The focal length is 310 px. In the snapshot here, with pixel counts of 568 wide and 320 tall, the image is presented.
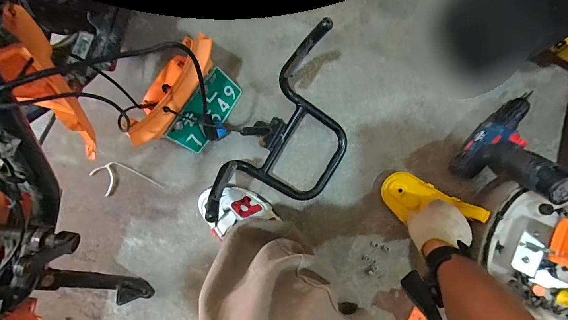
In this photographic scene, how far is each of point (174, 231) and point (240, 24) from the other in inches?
17.73

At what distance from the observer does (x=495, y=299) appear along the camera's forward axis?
29.8 centimetres

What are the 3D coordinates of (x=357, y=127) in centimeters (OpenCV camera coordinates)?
(15.1, -6.6, 64.2)

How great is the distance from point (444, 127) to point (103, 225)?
717 mm

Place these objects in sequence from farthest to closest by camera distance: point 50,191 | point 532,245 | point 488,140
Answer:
point 488,140 > point 532,245 > point 50,191

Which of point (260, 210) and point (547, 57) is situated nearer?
point (260, 210)

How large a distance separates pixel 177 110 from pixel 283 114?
0.713ft

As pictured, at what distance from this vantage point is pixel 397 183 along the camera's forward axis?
617mm

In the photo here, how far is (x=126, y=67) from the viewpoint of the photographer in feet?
2.149

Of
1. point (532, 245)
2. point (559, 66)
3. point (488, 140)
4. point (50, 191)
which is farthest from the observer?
point (559, 66)

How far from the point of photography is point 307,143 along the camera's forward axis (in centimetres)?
64.5

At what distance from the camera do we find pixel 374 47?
2.142 ft

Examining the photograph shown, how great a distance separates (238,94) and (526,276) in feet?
2.041

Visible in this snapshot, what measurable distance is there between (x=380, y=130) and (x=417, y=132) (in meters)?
0.073

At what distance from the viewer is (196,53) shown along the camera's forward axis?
1.602 ft

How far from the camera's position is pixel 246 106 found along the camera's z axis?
65.3 centimetres

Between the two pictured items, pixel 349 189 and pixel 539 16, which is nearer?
pixel 539 16

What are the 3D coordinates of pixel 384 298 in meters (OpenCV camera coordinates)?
(0.202, 0.277, 0.630)

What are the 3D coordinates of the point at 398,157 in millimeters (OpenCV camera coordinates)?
(230, -4, 631)

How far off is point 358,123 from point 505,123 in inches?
10.70

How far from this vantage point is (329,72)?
2.150 ft

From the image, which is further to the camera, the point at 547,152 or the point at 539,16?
the point at 547,152

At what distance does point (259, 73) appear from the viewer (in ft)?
2.156
